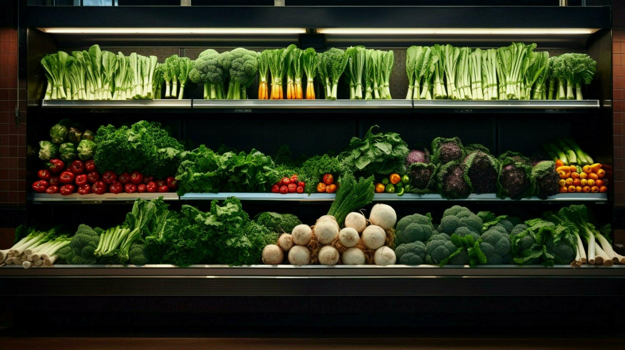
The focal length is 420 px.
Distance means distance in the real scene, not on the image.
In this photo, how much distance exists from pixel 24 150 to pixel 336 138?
3143 millimetres

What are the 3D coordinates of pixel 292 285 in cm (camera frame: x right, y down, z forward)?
(-17, 94, 361)

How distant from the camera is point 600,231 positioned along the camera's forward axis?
4129mm

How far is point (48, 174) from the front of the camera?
161 inches

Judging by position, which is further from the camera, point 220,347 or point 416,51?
point 416,51

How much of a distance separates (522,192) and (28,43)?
16.0ft

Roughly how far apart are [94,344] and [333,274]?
2.14 m

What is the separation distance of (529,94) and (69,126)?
4.60m

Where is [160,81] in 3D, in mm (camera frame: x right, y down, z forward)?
(-1560, -961, 4352)

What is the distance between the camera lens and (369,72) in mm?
4270

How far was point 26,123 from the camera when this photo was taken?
13.1 ft

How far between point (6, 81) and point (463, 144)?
4.72 metres

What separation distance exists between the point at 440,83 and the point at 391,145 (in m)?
0.91

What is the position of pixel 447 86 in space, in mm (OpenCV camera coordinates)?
(1379, -897, 4324)

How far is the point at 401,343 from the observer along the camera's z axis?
365 cm

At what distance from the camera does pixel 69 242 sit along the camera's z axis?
400cm

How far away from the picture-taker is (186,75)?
4.30m

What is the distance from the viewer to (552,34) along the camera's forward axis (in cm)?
441

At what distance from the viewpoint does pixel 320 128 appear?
4.70 metres
